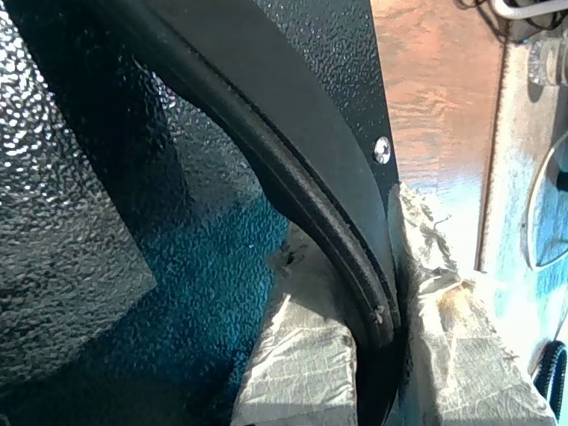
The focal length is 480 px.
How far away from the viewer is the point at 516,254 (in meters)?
0.73

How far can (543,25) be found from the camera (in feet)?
1.97

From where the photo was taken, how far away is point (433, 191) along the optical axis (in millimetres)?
553

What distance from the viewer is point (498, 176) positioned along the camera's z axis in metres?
0.64

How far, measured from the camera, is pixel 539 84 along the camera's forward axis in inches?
24.93

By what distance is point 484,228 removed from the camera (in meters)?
0.65

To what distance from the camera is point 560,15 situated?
585mm
